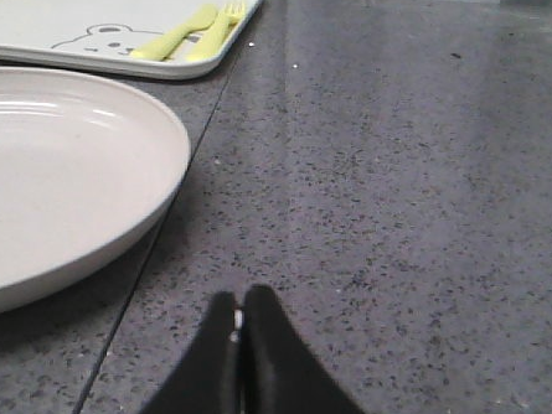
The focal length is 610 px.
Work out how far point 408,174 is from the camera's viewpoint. Around 32 centimetres
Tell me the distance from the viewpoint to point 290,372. Around 8 centimetres
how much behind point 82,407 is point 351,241 Around 8 centimetres
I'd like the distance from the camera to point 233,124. Around 35 centimetres
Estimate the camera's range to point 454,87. Around 43 centimetres
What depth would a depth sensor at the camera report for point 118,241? Around 21 centimetres
